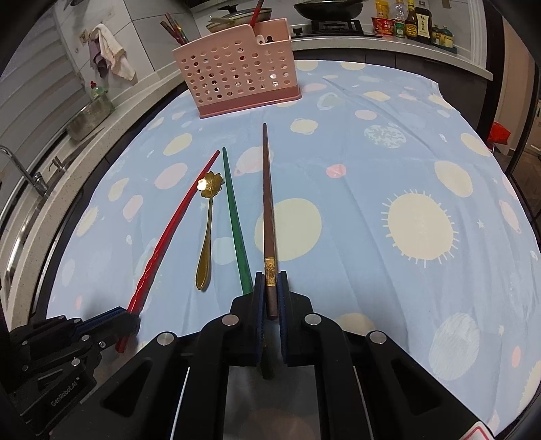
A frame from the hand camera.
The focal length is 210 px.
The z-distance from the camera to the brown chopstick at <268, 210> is six inches.
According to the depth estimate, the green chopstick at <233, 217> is seven inches from the camera.
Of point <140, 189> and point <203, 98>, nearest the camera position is point <140, 189>.
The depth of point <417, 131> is eight inches.
